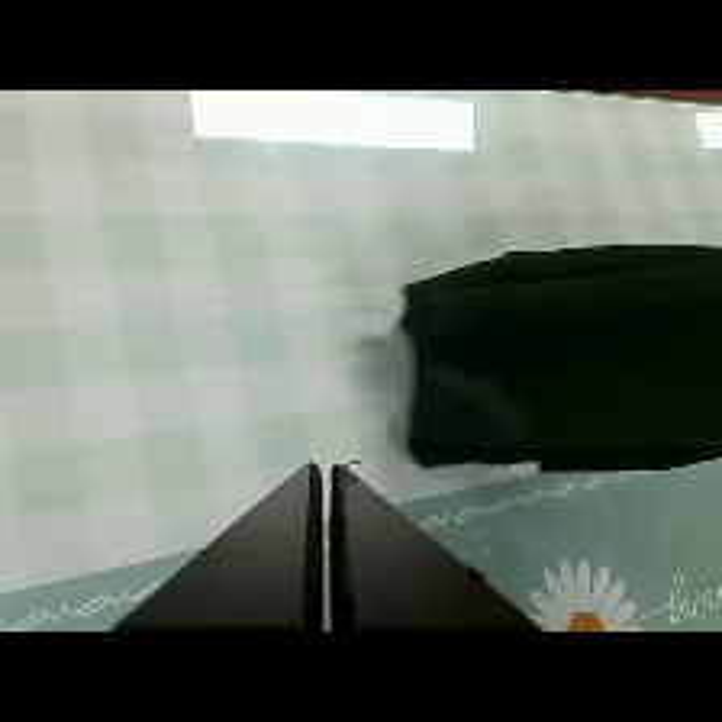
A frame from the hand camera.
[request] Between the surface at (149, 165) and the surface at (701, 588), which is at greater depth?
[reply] surface at (701, 588)
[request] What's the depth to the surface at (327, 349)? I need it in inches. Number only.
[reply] 23
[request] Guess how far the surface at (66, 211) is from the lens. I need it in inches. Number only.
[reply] 20
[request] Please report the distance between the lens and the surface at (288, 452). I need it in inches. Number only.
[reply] 21
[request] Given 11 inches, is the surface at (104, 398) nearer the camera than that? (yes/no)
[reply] no
